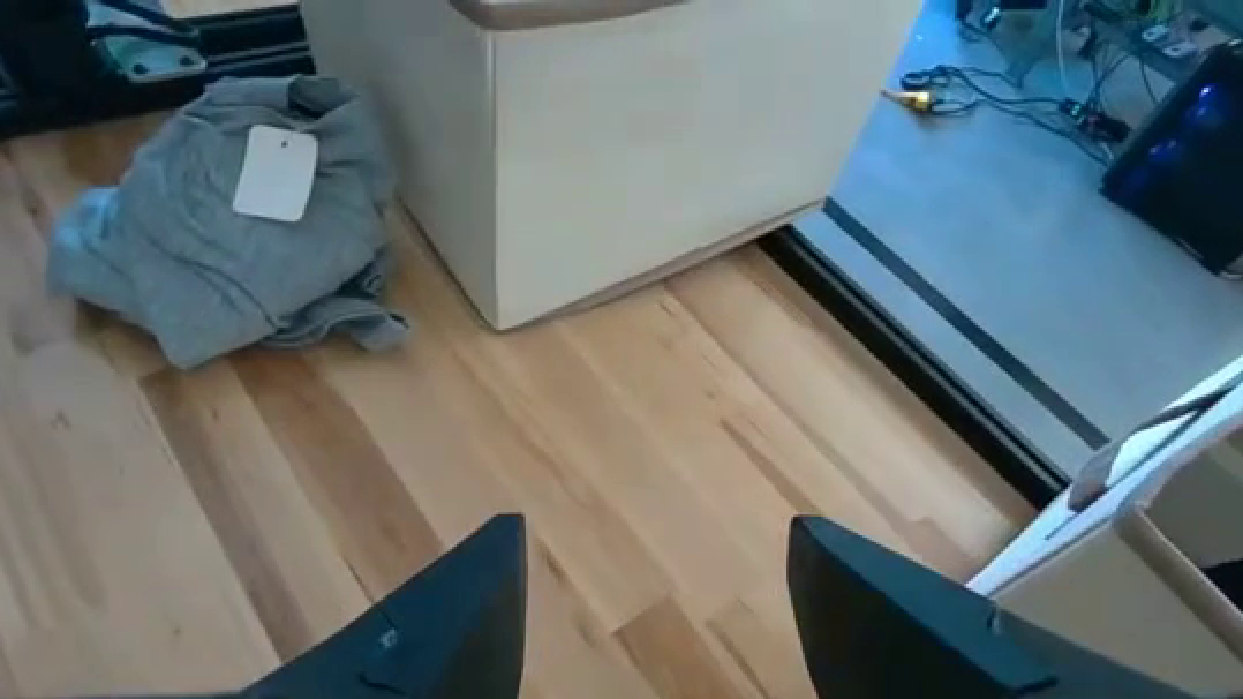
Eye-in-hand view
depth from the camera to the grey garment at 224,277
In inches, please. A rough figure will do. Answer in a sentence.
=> The camera sees the grey garment at 224,277 at a depth of 15 inches.
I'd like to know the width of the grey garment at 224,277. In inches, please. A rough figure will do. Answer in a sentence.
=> Measured across, the grey garment at 224,277 comes to 7 inches.
